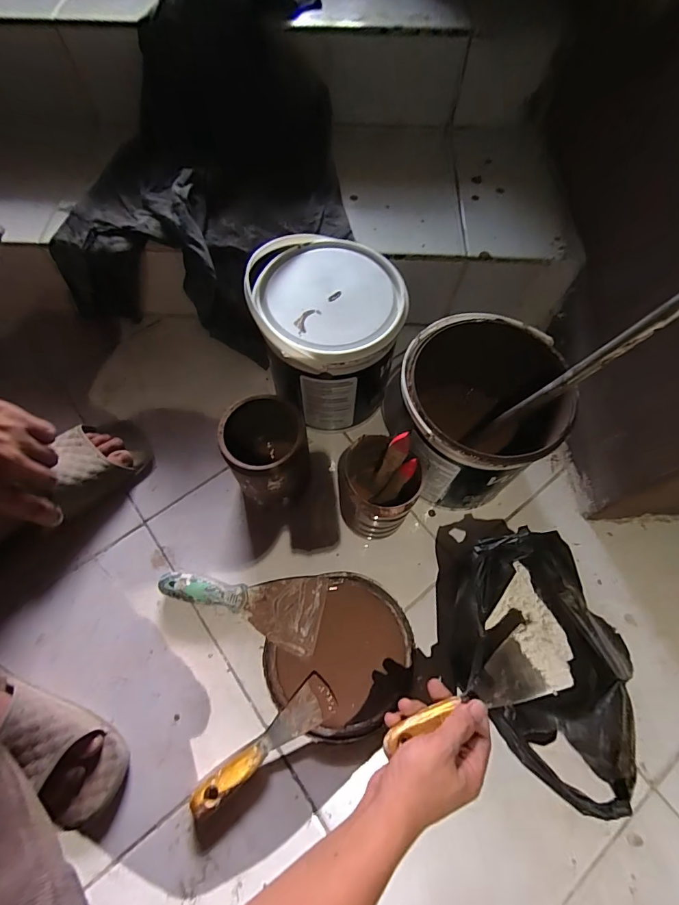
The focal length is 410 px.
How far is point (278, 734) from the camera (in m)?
0.448
